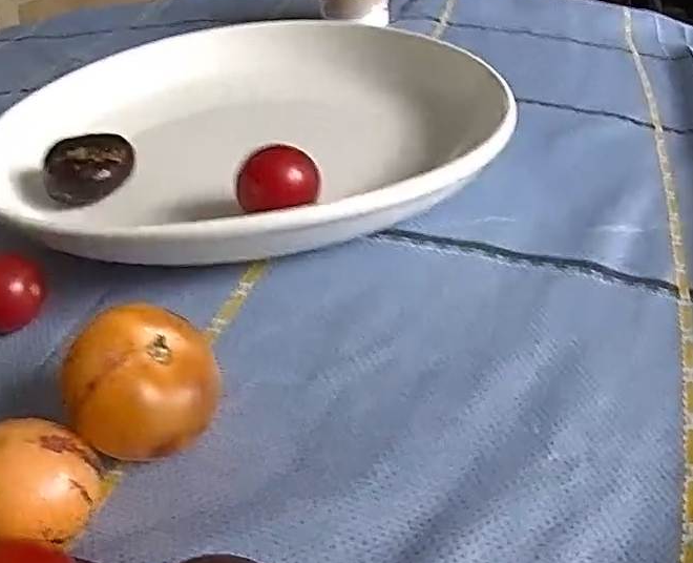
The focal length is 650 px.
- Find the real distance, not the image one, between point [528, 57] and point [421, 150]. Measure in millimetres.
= 203
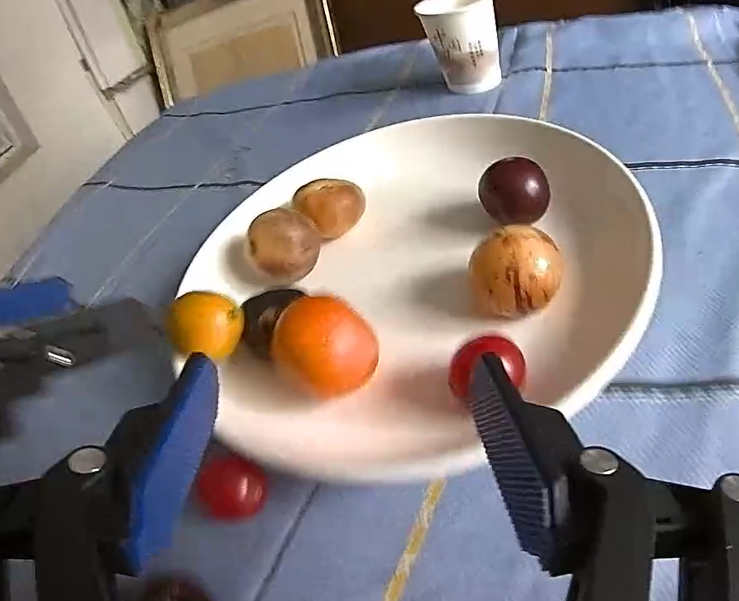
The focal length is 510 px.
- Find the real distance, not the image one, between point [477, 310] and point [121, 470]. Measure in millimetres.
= 197
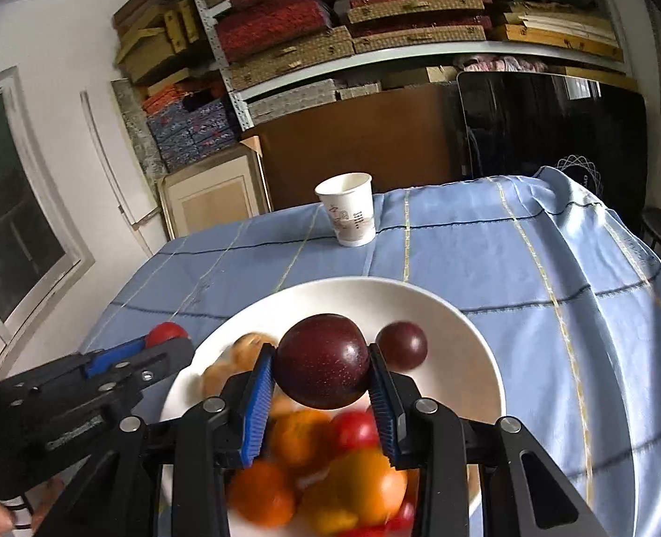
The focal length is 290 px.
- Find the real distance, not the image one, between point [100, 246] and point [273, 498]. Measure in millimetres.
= 1456
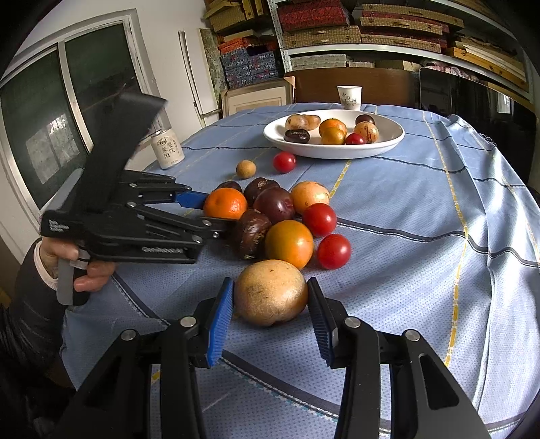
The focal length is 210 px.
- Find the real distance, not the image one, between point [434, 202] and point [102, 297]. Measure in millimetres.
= 377
